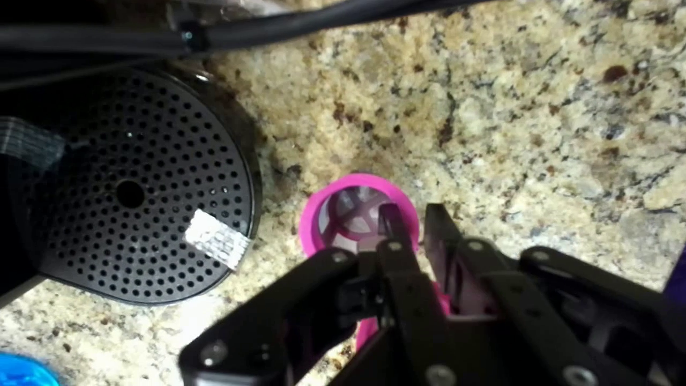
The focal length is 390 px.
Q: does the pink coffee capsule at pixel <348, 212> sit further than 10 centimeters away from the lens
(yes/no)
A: yes
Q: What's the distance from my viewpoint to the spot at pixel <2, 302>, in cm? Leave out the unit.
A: 18.8
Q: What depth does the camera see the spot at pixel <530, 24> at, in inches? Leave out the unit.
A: 7.3
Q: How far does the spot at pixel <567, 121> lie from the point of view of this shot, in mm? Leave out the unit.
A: 196
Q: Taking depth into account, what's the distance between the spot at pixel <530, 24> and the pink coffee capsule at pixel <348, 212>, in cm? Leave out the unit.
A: 12.6
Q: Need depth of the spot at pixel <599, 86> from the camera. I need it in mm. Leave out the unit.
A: 190
